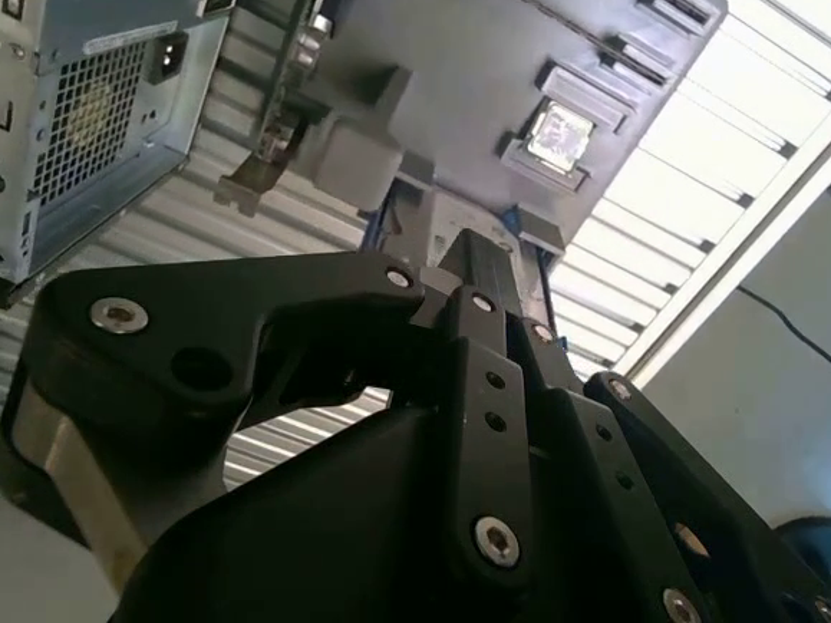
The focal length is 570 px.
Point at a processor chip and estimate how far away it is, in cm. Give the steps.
Location: (560, 134)
Edges: (534, 123), (584, 150)
Apparent size = √((584 - 534)² + (150 - 123)²) = 57 px
Real size ≈ 3.5 cm
Distance from the camera = focal length · real size / apparent size = 570 · 3.5 / 57 = 35.0 cm
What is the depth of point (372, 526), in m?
0.07
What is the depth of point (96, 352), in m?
0.06
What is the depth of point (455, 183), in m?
0.36
